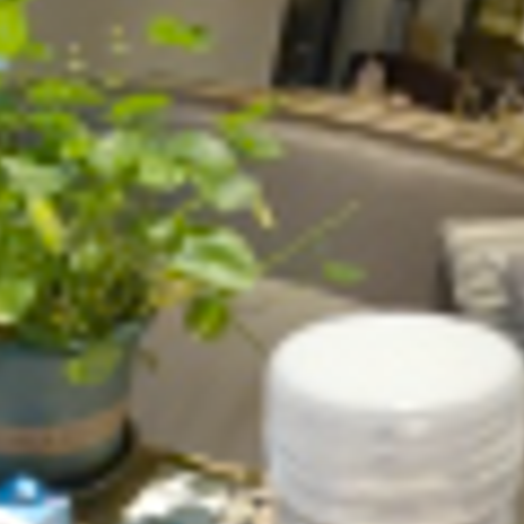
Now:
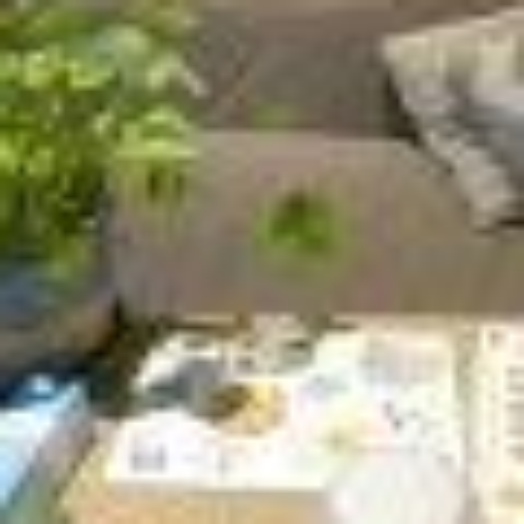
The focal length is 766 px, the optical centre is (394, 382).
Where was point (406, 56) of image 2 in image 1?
[466, 245]
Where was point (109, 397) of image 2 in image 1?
[94, 520]
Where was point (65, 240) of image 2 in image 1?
[91, 342]
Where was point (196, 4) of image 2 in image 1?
[278, 137]
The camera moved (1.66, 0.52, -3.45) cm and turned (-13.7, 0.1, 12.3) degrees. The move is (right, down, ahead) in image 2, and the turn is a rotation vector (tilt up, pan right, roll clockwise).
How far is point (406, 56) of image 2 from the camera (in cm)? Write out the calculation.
Match in image 1: (466, 245)
Lens distortion: too large to triangulate
Depth by eye ≈ 122.1 cm
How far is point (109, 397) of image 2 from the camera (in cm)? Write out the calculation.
Match in image 1: (94, 520)
Lens distortion: too large to triangulate
Depth by eye ≈ 48.1 cm
